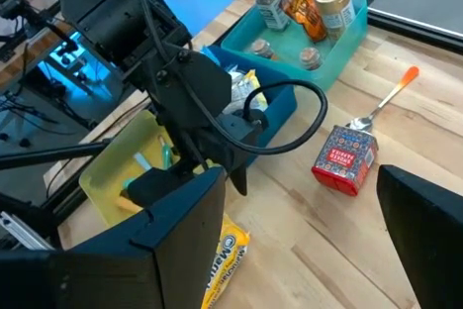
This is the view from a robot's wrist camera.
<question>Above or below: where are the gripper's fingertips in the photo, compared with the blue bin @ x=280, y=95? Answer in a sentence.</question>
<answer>In the photo, the gripper's fingertips are below the blue bin @ x=280, y=95.</answer>
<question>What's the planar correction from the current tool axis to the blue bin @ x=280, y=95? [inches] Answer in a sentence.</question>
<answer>The alignment correction needed for the blue bin @ x=280, y=95 in the gripper's own frame is 0.3 in to the left and 3.2 in down.</answer>
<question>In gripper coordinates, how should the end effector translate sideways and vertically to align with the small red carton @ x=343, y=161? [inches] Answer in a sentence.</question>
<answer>The in-plane displacement from the gripper axis to the small red carton @ x=343, y=161 amounts to 3.1 in to the right and 5.6 in down.</answer>
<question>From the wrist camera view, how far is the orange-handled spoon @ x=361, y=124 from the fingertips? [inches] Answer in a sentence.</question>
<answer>The orange-handled spoon @ x=361, y=124 is 16.2 in away.</answer>
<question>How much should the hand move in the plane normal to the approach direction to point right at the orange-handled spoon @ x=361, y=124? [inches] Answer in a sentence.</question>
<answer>Move the gripper 4.7 in to the right and 4.5 in down.</answer>
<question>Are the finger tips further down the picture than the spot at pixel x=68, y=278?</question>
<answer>No.</answer>
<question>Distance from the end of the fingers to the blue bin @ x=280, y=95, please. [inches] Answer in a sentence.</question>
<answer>I estimate 16.8 in.</answer>
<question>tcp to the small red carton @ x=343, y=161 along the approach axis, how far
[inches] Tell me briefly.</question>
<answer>Roughly 11.9 in.</answer>
